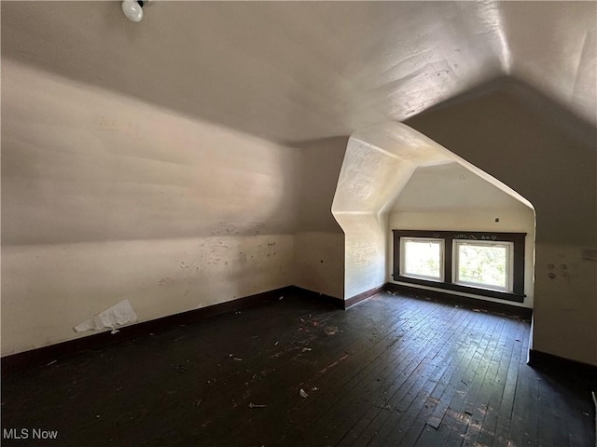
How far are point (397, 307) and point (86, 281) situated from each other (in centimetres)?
390

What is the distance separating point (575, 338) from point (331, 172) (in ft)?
8.97

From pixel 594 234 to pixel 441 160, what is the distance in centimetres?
206

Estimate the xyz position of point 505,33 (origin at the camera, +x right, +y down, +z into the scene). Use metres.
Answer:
(1.06, -0.97, 1.25)

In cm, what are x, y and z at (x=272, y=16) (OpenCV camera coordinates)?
(-12, -98, 115)

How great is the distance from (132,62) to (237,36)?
2.32ft

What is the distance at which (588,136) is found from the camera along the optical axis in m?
1.67

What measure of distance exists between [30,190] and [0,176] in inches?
7.1

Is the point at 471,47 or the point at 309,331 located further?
the point at 309,331

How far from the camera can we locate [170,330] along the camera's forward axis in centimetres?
296

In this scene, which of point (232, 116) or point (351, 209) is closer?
point (232, 116)

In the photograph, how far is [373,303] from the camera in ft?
12.8

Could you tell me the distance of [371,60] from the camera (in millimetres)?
1460

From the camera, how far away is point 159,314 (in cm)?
300

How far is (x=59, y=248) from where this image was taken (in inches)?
92.6

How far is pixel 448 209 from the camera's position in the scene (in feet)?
12.9

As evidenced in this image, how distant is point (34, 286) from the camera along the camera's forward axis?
2238 millimetres

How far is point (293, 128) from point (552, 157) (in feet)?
7.12

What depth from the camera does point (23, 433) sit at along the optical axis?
4.90 ft

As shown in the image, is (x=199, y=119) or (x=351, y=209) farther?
(x=351, y=209)

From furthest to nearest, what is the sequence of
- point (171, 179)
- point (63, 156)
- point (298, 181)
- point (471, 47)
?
point (298, 181), point (171, 179), point (63, 156), point (471, 47)

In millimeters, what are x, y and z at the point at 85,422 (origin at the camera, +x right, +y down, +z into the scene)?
(-1382, 1291, 1581)

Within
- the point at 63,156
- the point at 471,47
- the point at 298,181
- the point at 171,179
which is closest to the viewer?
the point at 471,47
